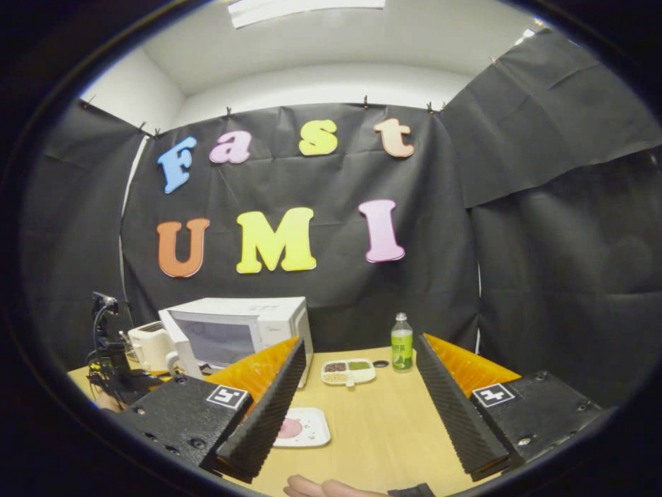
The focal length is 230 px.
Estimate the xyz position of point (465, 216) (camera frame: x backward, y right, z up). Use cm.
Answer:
(-91.2, 62.5, 17.4)

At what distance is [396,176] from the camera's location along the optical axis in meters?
0.973

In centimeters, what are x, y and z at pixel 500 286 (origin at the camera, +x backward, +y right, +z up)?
(-73.2, 69.5, -17.8)

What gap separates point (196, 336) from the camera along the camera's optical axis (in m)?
0.676

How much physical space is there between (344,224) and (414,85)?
68.28 inches

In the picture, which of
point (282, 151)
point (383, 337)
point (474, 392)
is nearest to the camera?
point (474, 392)

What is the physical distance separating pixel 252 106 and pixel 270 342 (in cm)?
142.7

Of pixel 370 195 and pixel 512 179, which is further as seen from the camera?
pixel 370 195

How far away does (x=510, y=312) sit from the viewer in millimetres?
662

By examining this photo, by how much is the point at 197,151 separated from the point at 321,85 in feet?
3.783

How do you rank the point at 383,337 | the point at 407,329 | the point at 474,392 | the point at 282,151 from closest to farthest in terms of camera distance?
the point at 474,392, the point at 407,329, the point at 383,337, the point at 282,151

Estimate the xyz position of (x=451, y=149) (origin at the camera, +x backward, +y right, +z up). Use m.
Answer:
(-0.958, 0.618, 0.599)

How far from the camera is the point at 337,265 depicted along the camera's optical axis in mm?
928

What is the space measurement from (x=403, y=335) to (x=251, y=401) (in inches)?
22.65

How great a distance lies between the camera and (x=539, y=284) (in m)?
0.528

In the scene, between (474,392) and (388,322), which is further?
(388,322)

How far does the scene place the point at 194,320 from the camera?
0.536m

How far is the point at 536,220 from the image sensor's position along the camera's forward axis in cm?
53.2

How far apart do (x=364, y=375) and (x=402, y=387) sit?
122 mm

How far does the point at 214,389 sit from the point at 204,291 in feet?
3.191

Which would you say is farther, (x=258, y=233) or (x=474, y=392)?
(x=258, y=233)

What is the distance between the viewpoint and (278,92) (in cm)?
122.3

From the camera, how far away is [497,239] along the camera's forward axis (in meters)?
0.747
